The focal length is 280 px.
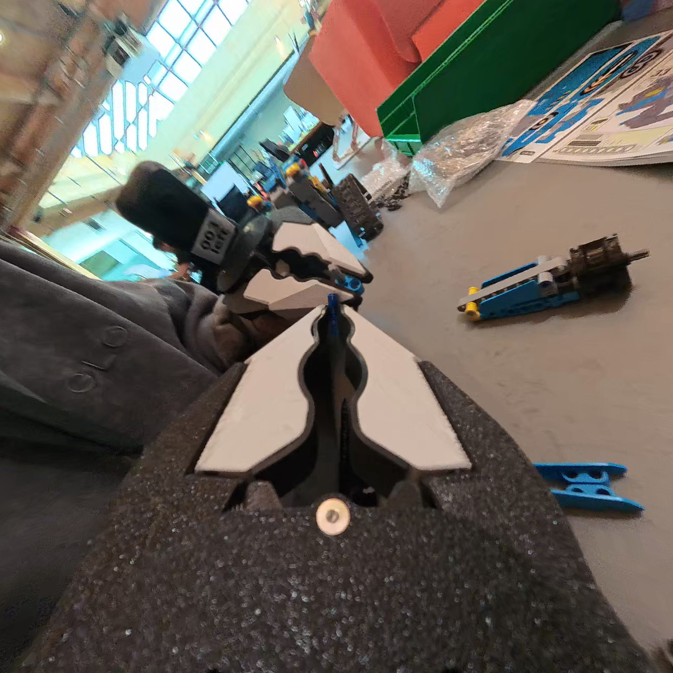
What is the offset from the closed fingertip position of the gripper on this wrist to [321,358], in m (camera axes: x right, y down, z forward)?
(-0.015, 0.039, 0.156)

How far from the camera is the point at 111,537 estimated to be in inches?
2.06

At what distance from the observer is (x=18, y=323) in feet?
0.719

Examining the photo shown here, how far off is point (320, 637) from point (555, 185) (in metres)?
0.336

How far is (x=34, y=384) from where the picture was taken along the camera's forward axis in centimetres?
20.6

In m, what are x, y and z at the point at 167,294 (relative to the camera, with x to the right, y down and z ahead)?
(-0.216, -0.053, 0.362)

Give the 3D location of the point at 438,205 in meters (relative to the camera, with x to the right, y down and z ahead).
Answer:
(0.125, -0.161, 0.347)

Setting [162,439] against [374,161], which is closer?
[162,439]

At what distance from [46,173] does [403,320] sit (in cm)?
607.7

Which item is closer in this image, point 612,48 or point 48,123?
point 612,48

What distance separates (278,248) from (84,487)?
0.212m

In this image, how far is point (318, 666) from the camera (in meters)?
0.037

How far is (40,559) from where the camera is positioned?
15.7cm

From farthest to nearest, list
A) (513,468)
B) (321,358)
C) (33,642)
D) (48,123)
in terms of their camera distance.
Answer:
1. (48,123)
2. (321,358)
3. (33,642)
4. (513,468)

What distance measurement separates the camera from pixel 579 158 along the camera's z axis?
24.6 cm

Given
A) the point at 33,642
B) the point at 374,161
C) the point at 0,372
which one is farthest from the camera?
the point at 374,161

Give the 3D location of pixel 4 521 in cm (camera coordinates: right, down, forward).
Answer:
(-18.5, 10.3, 15.7)

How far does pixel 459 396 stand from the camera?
0.268 ft

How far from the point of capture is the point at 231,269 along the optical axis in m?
0.235

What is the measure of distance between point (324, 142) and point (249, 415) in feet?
10.369

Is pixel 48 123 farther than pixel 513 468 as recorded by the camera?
Yes

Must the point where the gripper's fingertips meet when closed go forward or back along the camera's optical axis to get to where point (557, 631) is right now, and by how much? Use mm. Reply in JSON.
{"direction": "back", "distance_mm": 113}

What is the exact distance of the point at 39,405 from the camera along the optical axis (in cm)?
19.6

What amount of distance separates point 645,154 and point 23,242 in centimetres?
668.5

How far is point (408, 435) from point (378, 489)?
0.018 m

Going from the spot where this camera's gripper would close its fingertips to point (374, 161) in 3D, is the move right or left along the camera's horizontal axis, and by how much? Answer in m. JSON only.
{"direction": "right", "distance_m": 0.099}

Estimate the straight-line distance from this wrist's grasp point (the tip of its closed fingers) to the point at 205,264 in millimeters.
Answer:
154
